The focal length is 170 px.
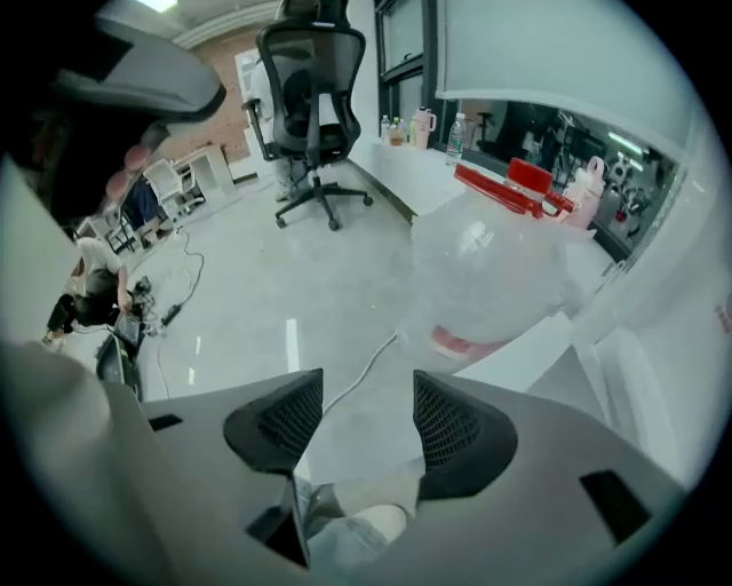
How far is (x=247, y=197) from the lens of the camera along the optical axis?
1514mm

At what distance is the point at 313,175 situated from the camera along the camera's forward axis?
980mm

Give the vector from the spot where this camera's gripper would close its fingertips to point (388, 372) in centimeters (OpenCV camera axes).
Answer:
(7.3, 19.0, 36.7)

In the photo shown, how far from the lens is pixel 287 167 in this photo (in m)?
1.119

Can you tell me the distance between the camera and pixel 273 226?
1.040 metres

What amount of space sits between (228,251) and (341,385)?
40.76 inches

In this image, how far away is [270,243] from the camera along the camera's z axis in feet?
3.002

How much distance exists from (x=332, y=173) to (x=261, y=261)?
1581 millimetres

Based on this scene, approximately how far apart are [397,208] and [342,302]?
0.807 m

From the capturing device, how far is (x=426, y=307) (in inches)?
12.55

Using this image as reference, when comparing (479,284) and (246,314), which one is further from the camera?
(246,314)

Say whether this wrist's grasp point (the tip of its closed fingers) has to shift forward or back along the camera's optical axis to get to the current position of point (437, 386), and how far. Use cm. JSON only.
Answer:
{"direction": "back", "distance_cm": 3.3}

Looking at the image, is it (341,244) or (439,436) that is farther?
(341,244)

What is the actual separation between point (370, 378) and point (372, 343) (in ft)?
0.353

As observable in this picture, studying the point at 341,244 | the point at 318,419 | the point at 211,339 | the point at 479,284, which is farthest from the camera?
the point at 341,244

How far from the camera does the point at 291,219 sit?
1.086 metres

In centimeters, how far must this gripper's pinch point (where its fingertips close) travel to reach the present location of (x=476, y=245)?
21.2

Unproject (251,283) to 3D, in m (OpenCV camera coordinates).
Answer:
(-0.533, -0.029, 0.717)

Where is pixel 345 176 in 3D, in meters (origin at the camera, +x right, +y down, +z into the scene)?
(-0.213, -1.217, 1.668)

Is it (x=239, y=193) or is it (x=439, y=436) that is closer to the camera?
(x=439, y=436)

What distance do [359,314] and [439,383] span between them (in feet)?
1.752

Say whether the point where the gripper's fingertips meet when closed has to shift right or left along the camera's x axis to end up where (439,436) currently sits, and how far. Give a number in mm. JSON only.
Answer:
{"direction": "right", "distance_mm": 42}

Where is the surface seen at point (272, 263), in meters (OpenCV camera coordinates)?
(-0.463, -0.128, 0.795)

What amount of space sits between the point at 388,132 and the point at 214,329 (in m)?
1.654

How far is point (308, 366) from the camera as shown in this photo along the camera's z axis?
488 mm

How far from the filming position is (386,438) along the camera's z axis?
1.181ft

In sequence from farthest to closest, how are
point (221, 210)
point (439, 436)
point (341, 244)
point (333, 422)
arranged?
point (221, 210)
point (341, 244)
point (333, 422)
point (439, 436)
